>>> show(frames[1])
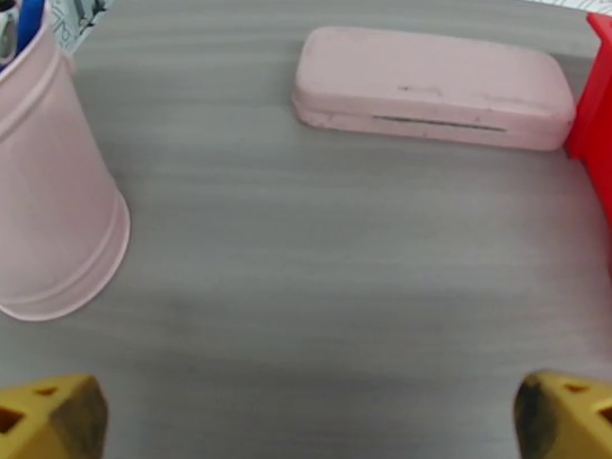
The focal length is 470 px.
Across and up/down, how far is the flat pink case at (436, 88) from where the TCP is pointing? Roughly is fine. Right 3 inches, up 1 inch
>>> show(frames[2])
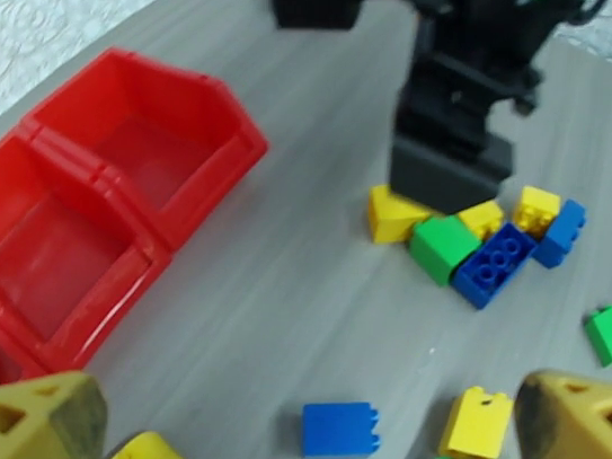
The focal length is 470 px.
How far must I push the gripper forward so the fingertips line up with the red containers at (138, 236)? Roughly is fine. 8 inches
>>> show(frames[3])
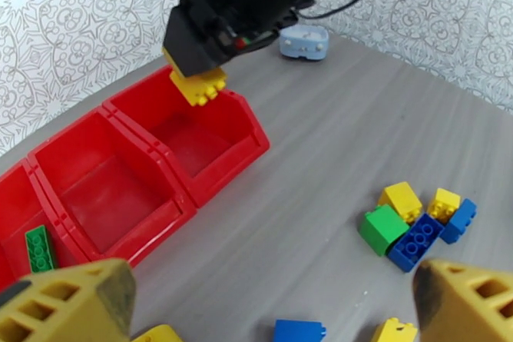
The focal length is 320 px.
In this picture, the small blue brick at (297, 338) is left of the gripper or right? Right
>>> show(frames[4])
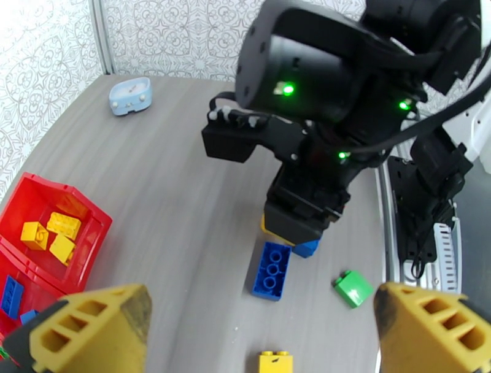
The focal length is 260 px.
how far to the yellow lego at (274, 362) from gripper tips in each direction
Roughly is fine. Right 1 inch, down 6 inches, forward 1 inch
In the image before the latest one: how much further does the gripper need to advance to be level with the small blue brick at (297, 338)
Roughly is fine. 2 inches
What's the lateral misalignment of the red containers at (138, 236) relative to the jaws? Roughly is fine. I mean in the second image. Left 4 inches
